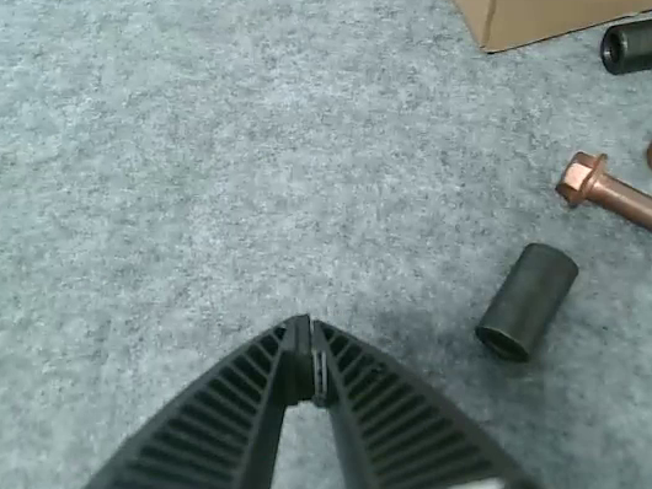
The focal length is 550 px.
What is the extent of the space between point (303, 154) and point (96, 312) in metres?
0.092

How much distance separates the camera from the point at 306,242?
196 mm

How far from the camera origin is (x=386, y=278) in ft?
0.614

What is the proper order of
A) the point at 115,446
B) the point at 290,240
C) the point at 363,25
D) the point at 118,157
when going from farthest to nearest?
the point at 363,25, the point at 118,157, the point at 290,240, the point at 115,446

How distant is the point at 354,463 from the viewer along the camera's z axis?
8.6 cm

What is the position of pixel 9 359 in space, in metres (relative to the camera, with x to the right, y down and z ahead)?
(-0.103, 0.037, 0.186)

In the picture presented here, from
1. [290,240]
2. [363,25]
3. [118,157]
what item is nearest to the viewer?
[290,240]

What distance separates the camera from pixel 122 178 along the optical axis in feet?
0.700

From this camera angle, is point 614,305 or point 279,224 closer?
point 614,305

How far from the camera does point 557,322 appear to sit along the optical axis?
17.6 cm

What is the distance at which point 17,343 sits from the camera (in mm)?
188

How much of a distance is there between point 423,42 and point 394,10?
0.023 meters

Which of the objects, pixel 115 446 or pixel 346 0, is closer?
pixel 115 446

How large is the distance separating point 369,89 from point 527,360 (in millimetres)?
122

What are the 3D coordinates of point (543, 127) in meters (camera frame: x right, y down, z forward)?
(0.083, -0.045, 0.209)

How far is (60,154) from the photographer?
221mm

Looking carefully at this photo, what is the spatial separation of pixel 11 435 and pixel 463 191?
16.7 centimetres

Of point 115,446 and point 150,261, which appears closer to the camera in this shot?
point 115,446

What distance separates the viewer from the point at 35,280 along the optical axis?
198 millimetres

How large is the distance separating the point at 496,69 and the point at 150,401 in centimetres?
17.9

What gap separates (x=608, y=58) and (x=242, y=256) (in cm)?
16.2

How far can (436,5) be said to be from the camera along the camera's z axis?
0.242m

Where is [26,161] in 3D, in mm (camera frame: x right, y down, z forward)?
(-116, -32, 221)
